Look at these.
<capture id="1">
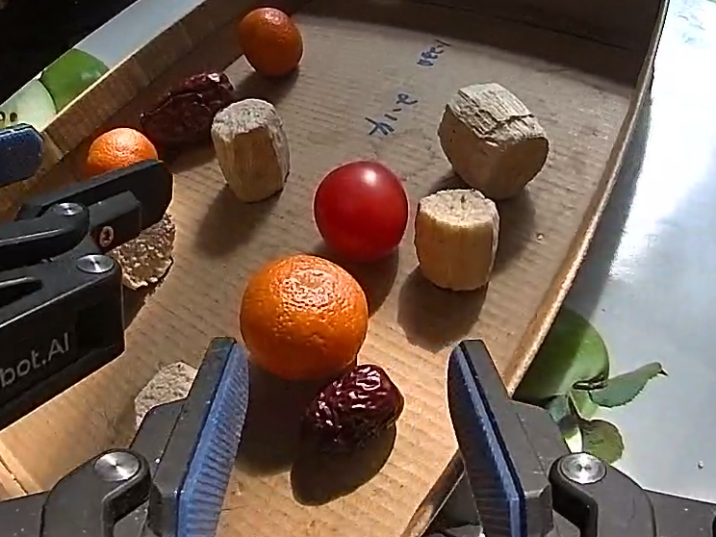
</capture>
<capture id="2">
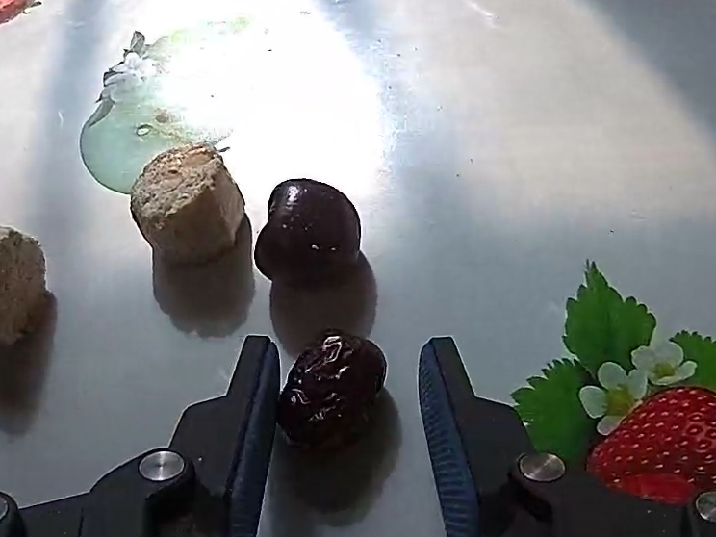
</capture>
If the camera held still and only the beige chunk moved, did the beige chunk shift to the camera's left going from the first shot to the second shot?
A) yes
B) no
A)

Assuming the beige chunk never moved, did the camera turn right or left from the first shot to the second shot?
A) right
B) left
A)

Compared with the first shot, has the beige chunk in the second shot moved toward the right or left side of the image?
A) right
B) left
B)

